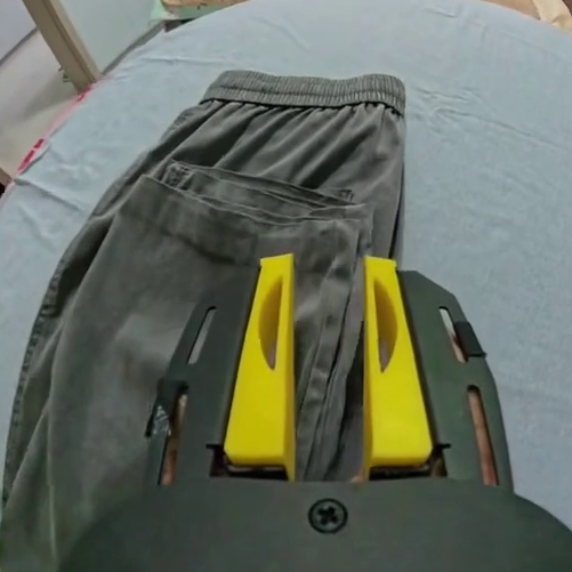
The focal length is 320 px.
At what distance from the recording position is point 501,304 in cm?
19.6

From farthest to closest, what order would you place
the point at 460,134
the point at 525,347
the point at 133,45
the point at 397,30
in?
the point at 133,45 → the point at 397,30 → the point at 460,134 → the point at 525,347

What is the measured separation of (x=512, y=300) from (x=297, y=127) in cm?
23.2

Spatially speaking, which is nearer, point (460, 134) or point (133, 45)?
point (460, 134)

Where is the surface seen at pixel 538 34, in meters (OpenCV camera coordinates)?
(0.398, -0.419, 0.312)

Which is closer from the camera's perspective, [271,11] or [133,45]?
[271,11]

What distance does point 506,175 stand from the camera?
23.0cm

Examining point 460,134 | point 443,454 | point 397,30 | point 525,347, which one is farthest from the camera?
point 397,30

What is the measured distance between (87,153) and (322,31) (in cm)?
33.2

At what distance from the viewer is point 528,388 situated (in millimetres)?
173

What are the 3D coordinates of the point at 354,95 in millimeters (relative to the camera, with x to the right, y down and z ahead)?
(60, -180, 264)

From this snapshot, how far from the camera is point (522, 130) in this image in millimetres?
245

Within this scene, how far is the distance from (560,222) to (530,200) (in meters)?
0.034

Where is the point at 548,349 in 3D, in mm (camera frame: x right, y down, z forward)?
(189, 49, 178)

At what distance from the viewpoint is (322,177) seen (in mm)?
251

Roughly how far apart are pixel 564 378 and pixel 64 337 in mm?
368

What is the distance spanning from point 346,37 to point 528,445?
0.475m

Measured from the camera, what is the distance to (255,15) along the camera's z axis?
384 mm

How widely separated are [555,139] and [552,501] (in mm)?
342

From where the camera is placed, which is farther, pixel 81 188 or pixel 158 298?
pixel 81 188

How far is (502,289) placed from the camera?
200mm

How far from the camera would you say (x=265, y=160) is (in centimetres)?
26.4

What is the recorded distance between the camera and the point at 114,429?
196 mm
